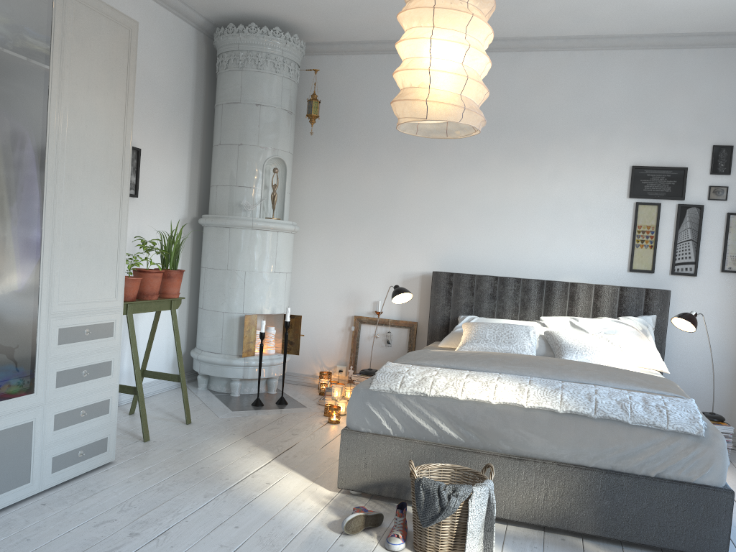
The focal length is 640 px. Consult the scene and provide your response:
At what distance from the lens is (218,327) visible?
15.6ft

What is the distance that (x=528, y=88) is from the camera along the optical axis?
15.8 ft

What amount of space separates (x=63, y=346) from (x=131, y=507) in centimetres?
76

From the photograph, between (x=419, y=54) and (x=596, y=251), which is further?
(x=596, y=251)

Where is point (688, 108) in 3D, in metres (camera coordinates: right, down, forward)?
(2.26, -1.26, 4.49)

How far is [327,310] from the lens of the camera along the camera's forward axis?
5.32 m

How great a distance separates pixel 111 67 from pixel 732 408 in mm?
4448

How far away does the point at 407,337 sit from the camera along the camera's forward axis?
513 centimetres

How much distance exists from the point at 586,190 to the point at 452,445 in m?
2.65

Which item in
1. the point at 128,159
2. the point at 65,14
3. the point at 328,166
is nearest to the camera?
the point at 65,14

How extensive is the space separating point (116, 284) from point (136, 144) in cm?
157

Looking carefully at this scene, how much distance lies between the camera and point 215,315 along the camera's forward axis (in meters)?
4.75

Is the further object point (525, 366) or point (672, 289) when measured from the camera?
point (672, 289)

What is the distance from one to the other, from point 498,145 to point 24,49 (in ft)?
10.7

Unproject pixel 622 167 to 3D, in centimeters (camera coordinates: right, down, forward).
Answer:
(185, -87, 463)

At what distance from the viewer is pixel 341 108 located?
5233 mm

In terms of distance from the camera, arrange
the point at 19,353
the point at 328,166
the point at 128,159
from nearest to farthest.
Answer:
the point at 128,159, the point at 19,353, the point at 328,166

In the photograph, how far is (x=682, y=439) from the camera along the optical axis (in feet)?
8.43

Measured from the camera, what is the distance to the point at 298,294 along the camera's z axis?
5386 mm

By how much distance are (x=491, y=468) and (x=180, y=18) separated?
3.89 meters

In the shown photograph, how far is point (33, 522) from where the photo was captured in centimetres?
248

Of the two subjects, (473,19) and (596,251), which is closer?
(473,19)

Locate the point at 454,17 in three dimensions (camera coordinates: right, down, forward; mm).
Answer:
(278, -867, 2045)
